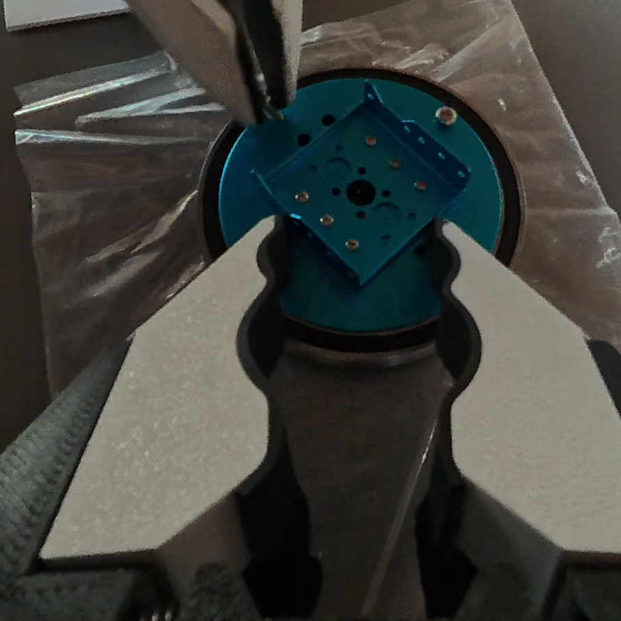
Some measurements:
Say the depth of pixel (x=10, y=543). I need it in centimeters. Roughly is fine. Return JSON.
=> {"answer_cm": 7}
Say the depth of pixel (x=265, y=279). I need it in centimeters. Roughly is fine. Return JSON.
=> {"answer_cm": 11}
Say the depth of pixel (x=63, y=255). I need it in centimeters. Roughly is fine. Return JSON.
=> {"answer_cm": 17}
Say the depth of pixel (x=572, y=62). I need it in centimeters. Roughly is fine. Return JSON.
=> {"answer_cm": 19}
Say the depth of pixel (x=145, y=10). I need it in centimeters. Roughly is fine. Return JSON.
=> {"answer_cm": 13}
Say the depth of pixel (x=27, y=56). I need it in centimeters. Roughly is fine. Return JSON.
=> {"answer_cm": 20}
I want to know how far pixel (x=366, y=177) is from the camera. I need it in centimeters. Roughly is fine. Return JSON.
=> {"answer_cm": 16}
